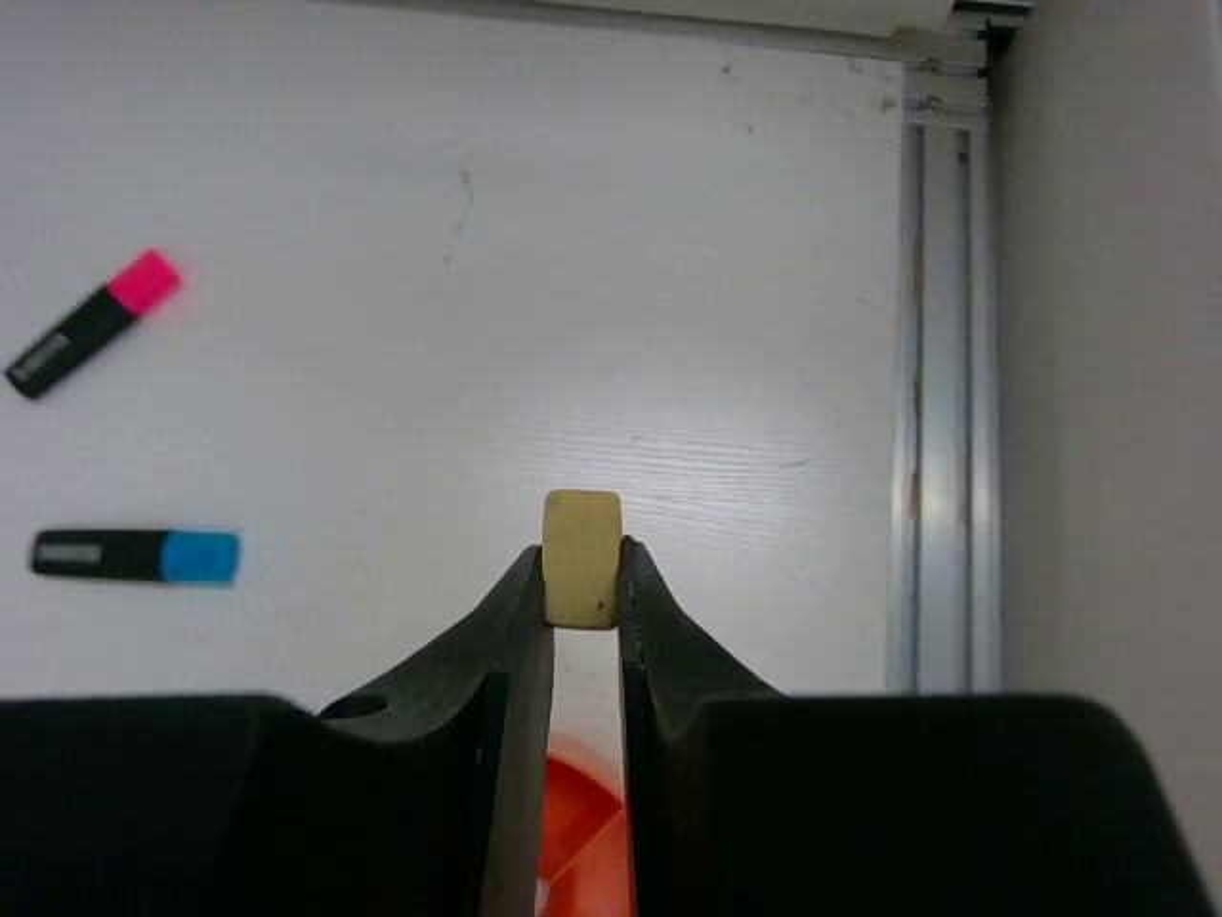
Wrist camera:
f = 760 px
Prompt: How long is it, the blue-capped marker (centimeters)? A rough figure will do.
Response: 11 centimeters

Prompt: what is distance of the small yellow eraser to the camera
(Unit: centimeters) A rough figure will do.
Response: 13 centimeters

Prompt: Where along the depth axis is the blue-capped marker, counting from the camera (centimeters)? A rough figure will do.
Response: 38 centimeters

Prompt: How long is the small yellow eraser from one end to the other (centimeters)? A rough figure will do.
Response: 2 centimeters

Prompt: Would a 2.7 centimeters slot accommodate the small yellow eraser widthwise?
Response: Yes

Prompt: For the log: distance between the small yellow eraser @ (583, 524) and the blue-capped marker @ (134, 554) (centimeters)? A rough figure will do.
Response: 35 centimeters

